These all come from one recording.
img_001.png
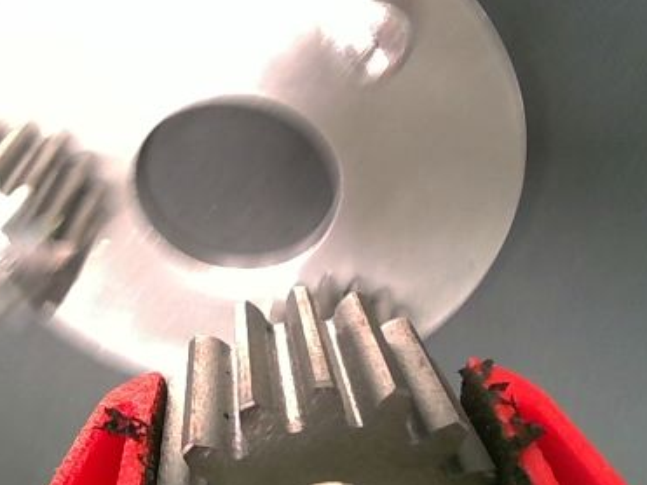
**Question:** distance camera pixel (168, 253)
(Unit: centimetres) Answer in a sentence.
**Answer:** I'd estimate 17.0cm.

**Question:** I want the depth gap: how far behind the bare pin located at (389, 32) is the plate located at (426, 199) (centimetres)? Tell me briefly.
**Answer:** Just about 2.2cm.

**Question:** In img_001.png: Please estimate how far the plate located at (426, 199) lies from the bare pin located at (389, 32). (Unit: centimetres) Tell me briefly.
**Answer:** Around 4.1cm, point to point.

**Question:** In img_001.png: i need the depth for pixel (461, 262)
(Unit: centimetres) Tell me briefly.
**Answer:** Somewhere near 17.0cm.

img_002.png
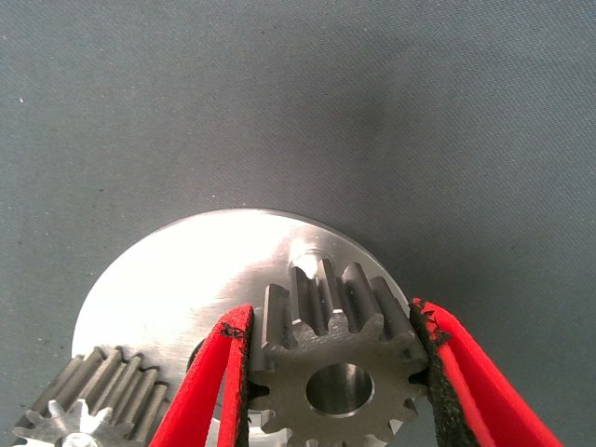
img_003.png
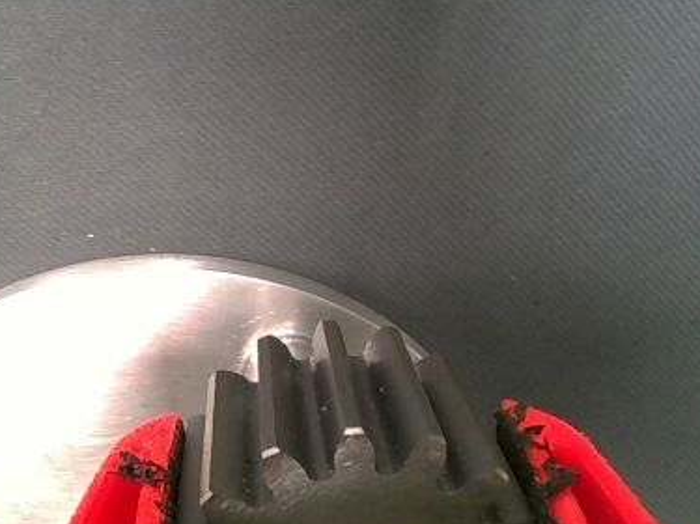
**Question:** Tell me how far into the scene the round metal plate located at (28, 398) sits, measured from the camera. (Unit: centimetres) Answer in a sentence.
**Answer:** I'd estimate 12.6cm.

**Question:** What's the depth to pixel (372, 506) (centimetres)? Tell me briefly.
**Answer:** 7.8cm, roughly.

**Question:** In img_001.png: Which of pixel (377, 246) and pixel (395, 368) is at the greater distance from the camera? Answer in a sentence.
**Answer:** Pixel (377, 246) is more distant.

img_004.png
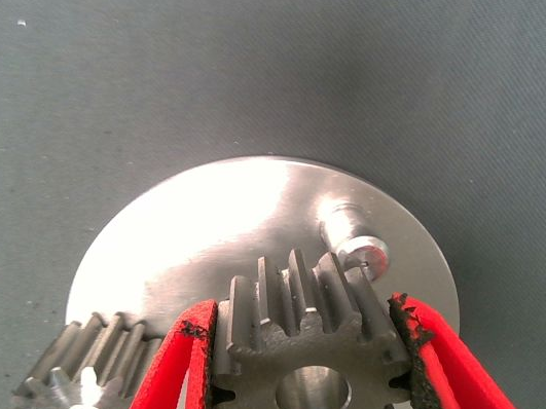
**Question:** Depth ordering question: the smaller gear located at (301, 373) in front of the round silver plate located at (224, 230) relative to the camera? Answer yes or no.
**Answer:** Yes.

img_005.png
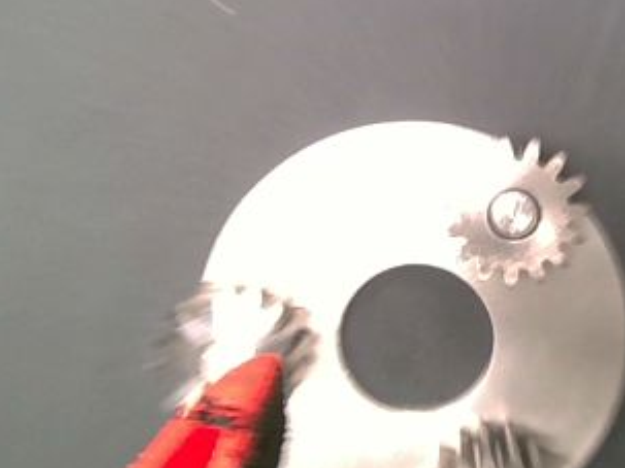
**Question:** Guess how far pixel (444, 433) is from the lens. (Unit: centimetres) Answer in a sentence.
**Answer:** Pixel (444, 433) sits about 25.2cm away.

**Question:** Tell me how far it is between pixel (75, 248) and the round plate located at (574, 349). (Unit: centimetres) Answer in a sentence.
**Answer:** It's about 16.1cm.

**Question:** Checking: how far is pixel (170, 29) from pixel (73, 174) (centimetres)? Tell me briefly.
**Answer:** Roughly 5.5cm in a straight line.

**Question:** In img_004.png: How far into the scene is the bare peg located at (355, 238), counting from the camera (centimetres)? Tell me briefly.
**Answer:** 11.3cm or so.

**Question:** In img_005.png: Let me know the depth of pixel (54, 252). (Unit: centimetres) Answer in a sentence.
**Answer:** I'd say 27.0cm.

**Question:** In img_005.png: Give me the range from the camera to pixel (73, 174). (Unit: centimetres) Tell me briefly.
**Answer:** Close to 26.4cm.

